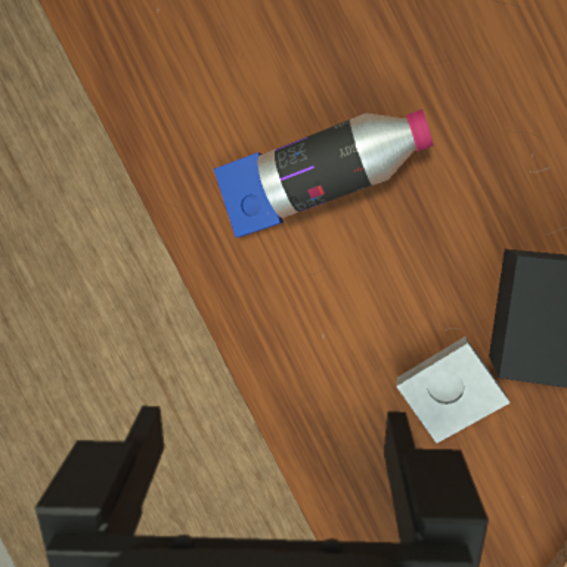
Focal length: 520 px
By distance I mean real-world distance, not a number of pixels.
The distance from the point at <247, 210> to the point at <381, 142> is 141 millimeters.
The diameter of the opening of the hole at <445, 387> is 30 millimeters.
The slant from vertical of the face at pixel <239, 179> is 90 deg.
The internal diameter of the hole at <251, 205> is 20 millimeters.
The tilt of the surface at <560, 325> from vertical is 90 deg.
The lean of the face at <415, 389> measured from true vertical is 90 deg.
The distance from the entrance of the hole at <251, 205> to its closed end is 4 millimeters.
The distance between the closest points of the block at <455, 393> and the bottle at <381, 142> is 150 millimeters.
